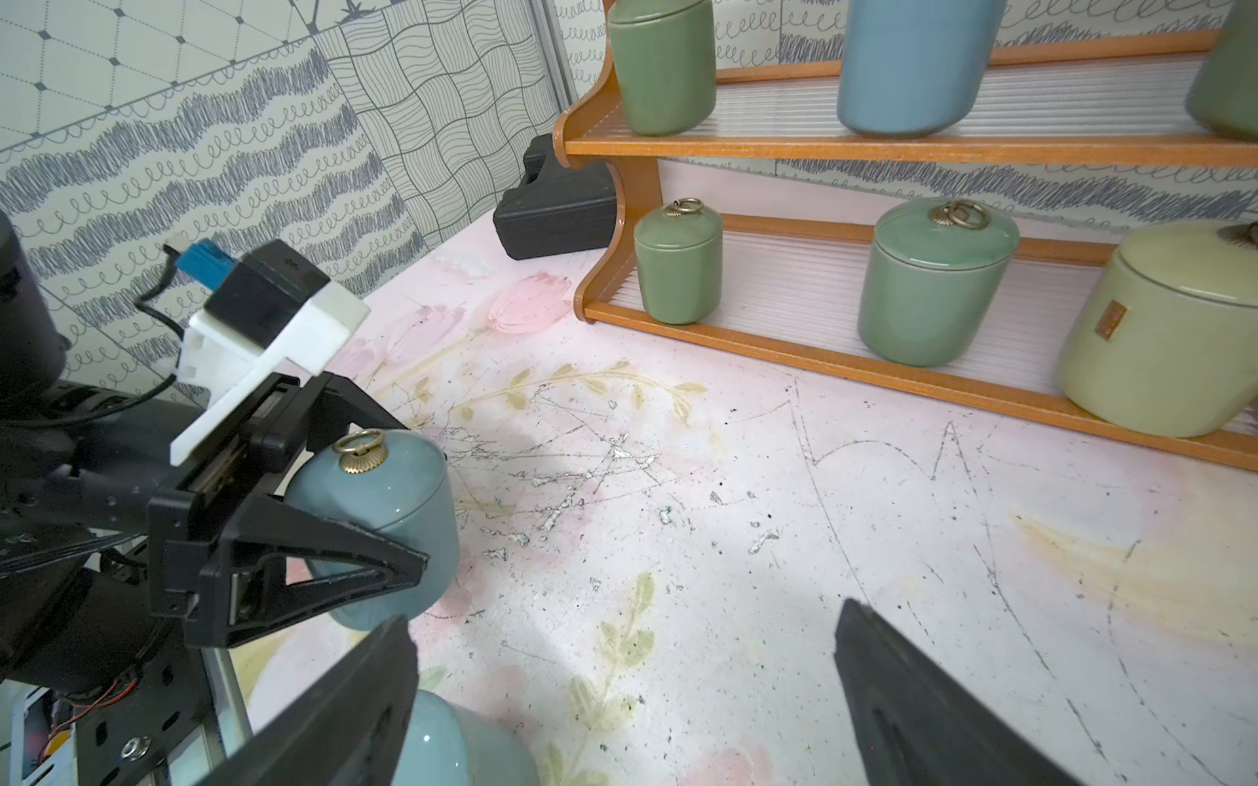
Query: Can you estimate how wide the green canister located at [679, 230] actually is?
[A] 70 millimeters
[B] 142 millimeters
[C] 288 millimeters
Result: A
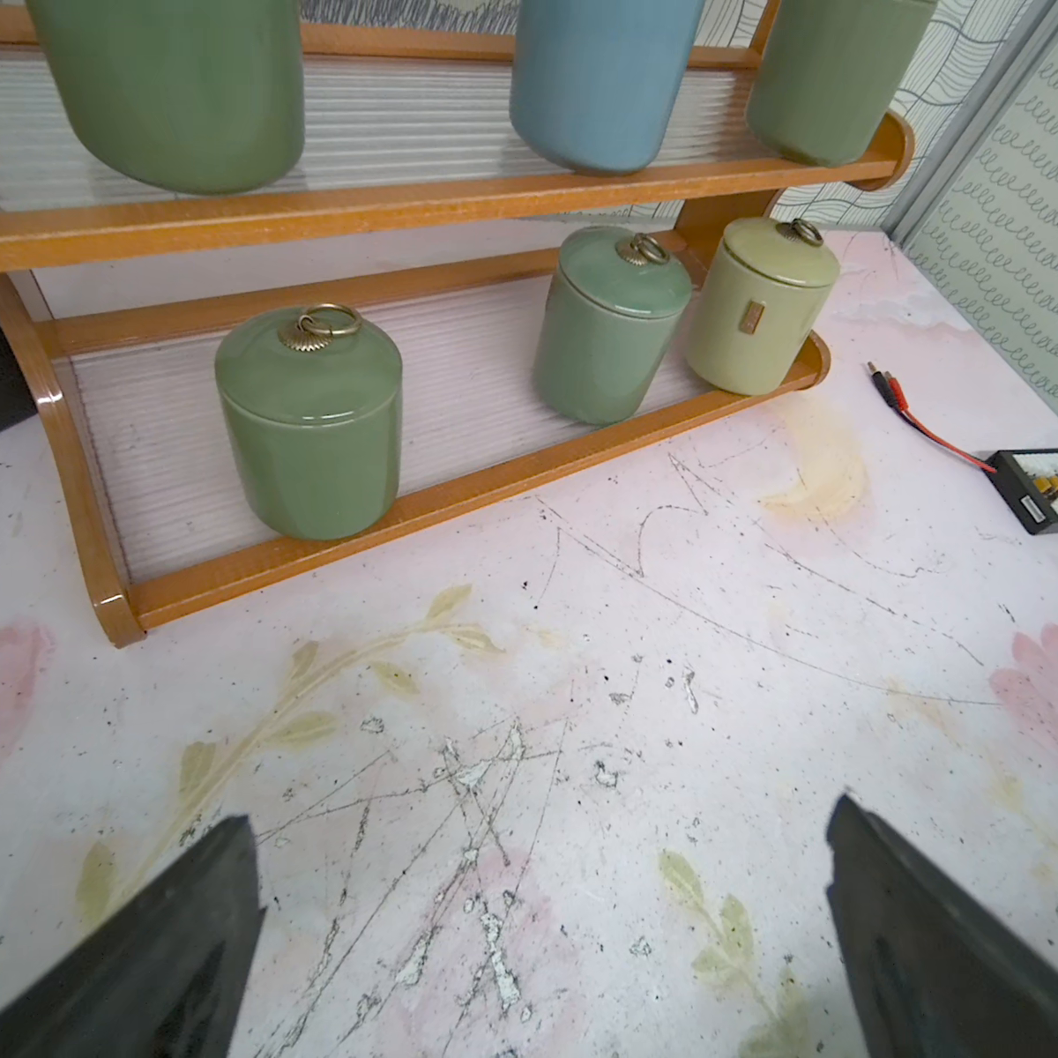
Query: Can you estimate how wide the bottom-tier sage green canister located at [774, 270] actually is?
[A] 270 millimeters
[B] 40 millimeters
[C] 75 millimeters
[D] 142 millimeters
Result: C
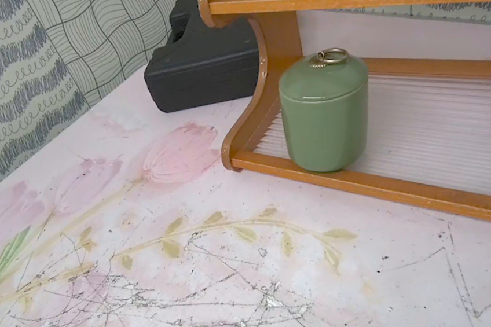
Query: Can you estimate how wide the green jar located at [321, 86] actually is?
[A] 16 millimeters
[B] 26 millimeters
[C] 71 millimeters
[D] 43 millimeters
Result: C
